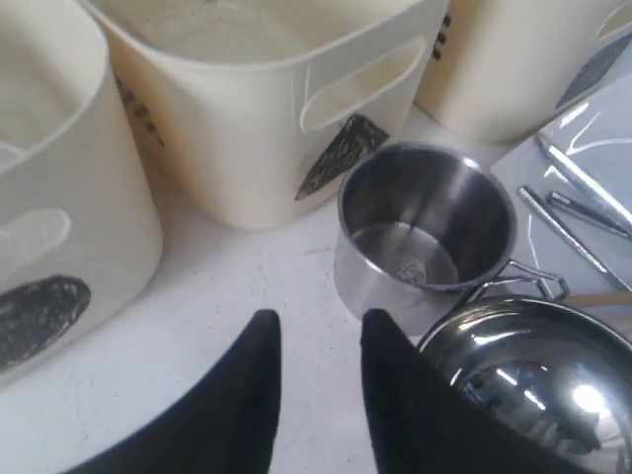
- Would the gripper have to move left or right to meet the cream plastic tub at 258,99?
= left
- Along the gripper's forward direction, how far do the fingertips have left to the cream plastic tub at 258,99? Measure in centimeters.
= 9.5
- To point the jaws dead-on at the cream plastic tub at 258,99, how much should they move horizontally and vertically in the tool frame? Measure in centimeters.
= left by 2.4, up by 4.7
